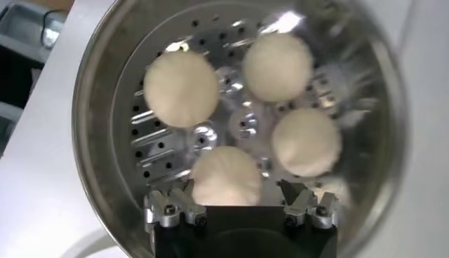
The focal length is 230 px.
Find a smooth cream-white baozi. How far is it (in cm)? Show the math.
Position in the image: (181, 80)
Endpoints: (181, 51), (181, 127)
Size in pixels = 127 − 51 = 76 px
True size ≈ 7.0 cm
Distance = focal length × true size / size in pixels = 230 × 7.0 / 76 = 21.2 cm
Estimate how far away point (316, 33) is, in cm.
26.3
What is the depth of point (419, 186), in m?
0.476
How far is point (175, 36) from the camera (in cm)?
25.3
